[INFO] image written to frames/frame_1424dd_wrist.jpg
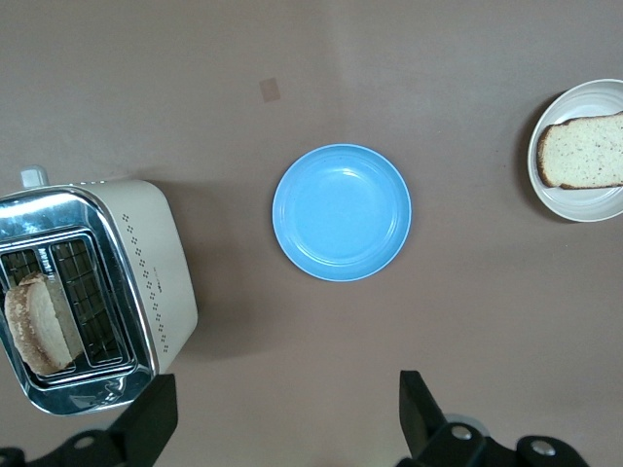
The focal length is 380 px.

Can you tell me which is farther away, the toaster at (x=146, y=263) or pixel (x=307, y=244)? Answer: pixel (x=307, y=244)
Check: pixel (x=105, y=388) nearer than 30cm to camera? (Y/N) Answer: N
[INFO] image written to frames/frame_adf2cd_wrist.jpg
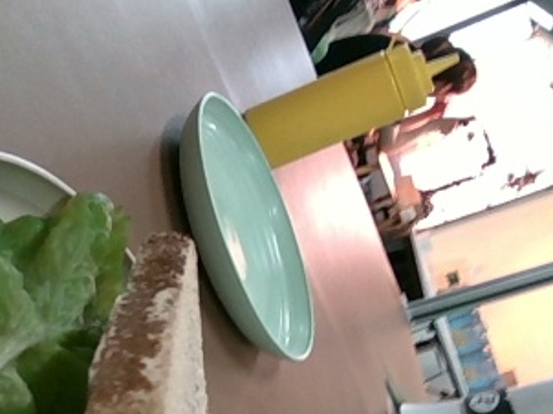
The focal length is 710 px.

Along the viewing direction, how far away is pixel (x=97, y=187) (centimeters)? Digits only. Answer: 34.9
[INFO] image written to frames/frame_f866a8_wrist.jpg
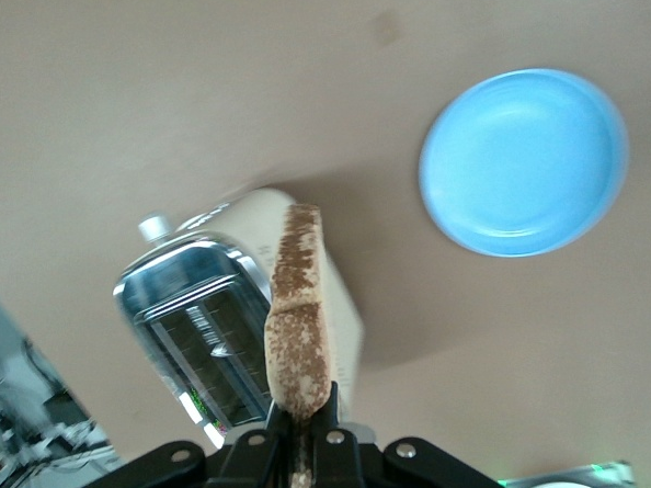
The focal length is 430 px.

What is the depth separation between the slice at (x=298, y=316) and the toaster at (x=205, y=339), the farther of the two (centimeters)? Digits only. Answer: 25.2
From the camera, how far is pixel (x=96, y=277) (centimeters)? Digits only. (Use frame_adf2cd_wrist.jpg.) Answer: 23.3
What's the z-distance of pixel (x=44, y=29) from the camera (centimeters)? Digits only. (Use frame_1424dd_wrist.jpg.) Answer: 50.5
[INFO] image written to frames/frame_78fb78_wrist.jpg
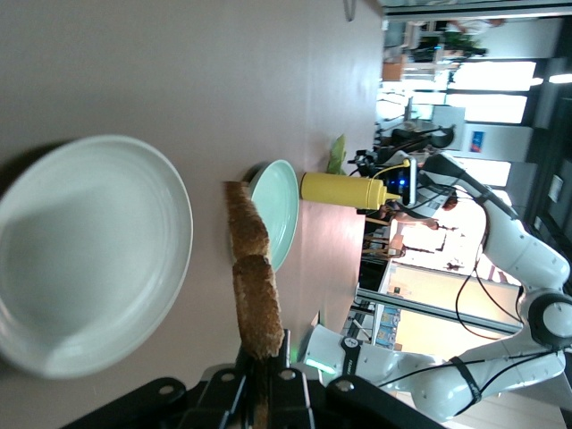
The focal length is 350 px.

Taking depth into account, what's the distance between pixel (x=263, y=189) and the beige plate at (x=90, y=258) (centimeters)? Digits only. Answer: 33.0
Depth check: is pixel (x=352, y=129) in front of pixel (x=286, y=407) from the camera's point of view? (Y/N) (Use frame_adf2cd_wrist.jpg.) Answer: N
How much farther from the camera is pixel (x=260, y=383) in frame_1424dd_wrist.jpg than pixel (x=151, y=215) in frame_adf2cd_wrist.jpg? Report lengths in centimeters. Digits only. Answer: 21.4
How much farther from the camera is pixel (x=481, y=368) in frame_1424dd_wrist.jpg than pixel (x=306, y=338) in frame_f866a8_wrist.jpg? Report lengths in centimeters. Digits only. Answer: 48.2
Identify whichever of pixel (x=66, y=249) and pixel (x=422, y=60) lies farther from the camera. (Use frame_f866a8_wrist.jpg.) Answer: pixel (x=66, y=249)
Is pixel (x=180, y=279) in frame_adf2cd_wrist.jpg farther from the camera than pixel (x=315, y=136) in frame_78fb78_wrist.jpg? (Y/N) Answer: N
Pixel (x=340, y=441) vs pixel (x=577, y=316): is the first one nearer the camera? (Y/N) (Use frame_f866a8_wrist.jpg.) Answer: Y
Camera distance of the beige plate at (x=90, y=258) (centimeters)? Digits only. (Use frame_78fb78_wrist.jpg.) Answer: 28.5
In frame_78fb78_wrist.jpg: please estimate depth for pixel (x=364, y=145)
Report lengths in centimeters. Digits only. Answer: 133.5
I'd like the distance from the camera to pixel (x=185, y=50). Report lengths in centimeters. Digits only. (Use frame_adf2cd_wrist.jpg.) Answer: 60.0
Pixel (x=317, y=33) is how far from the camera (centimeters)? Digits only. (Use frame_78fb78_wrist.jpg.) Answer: 71.1
